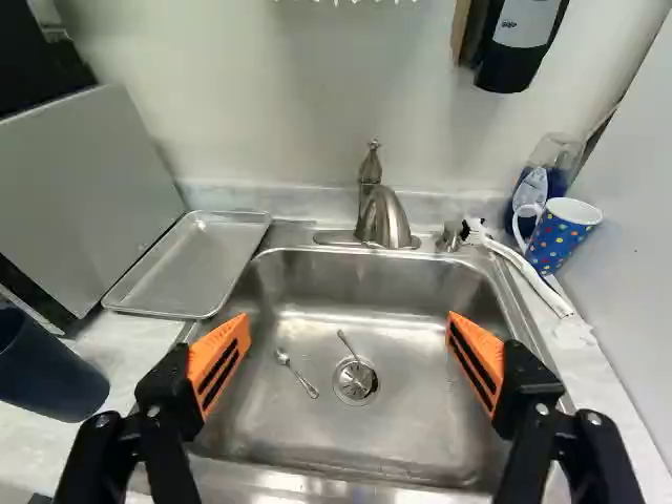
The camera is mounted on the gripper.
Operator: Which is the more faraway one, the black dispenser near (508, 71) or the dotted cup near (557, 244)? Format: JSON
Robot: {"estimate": "dotted cup"}
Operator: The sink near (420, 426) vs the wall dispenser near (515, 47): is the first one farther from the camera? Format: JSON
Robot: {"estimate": true}
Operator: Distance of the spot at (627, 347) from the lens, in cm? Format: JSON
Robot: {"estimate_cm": 34.7}
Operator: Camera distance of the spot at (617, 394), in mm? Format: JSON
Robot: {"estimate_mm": 333}
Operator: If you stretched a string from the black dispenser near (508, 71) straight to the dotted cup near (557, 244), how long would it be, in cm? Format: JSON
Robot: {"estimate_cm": 29.4}
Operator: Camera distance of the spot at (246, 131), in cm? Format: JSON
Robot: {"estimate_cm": 53.6}
